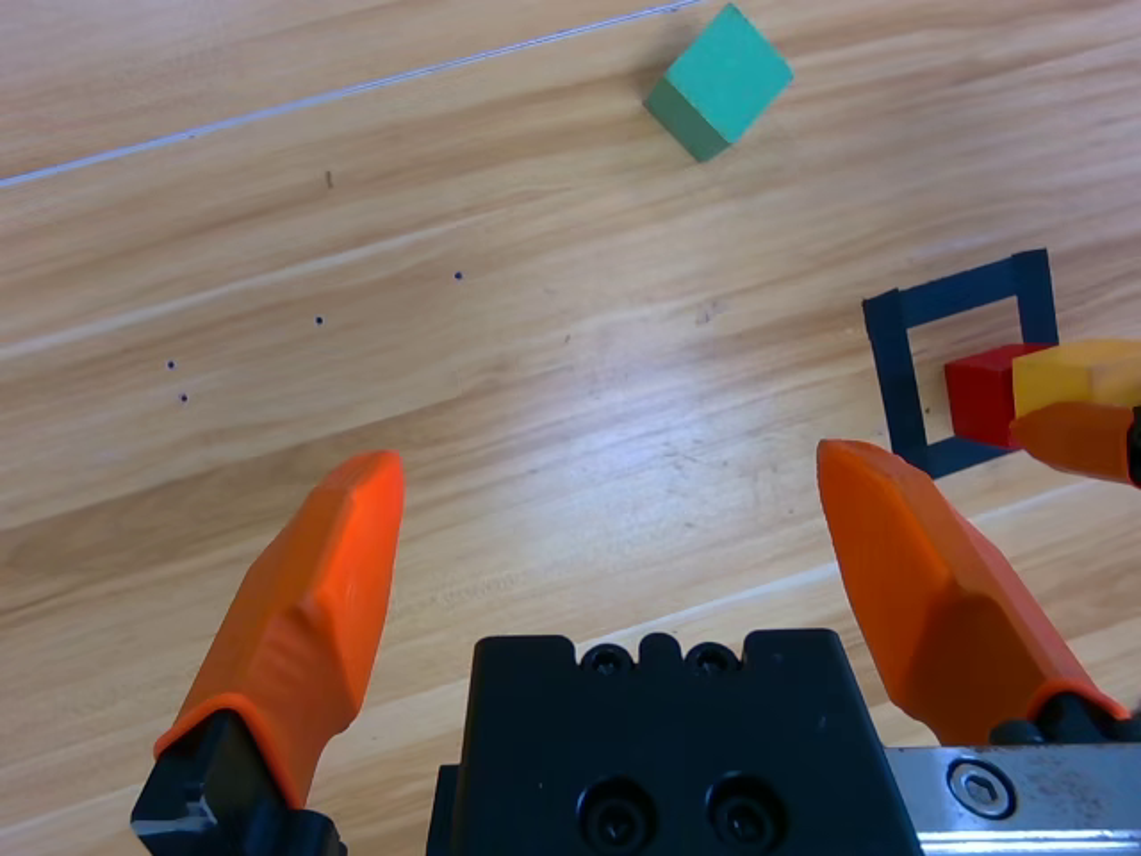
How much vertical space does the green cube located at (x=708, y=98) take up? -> It's 41 millimeters tall.
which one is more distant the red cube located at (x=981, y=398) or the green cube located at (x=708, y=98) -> The red cube is the more distant one.
